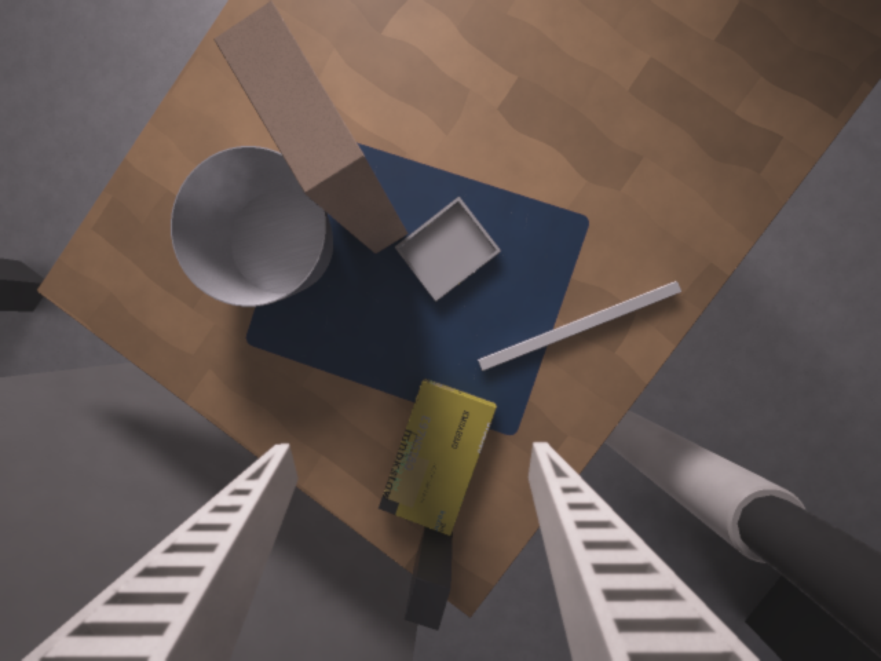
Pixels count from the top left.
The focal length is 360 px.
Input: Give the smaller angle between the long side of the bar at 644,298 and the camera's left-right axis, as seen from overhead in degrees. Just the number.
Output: 22
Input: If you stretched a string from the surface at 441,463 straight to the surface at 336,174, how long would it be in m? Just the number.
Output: 0.329
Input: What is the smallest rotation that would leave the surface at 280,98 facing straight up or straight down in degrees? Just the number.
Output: 0
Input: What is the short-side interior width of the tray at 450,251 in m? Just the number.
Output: 0.075
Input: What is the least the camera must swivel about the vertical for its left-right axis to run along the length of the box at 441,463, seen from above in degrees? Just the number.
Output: 71
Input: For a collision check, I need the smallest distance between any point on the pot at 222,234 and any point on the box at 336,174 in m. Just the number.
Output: 0.010
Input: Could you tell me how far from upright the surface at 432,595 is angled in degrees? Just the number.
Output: 90
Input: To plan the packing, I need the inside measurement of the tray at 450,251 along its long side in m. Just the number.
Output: 0.091
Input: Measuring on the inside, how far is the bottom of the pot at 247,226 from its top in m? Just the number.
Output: 0.072
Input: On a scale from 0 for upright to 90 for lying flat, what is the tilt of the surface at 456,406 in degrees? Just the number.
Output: 90
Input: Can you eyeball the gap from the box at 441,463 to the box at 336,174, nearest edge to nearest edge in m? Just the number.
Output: 0.166
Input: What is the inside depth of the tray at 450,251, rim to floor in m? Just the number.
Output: 0.008
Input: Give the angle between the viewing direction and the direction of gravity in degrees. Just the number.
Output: 3
